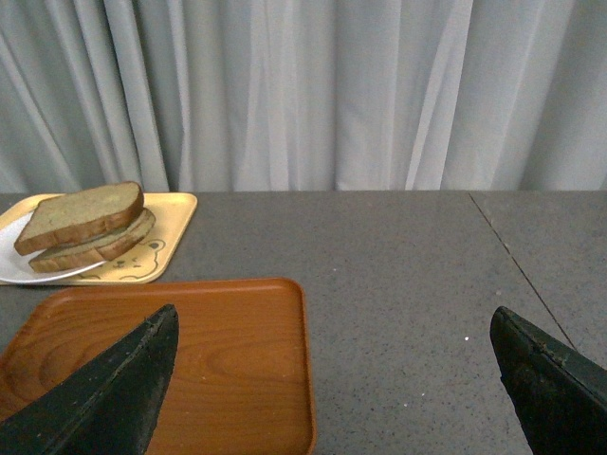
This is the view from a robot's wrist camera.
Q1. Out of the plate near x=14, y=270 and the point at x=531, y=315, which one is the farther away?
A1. plate near x=14, y=270

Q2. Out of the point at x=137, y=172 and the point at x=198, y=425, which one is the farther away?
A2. point at x=137, y=172

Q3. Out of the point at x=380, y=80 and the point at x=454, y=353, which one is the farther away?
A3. point at x=380, y=80

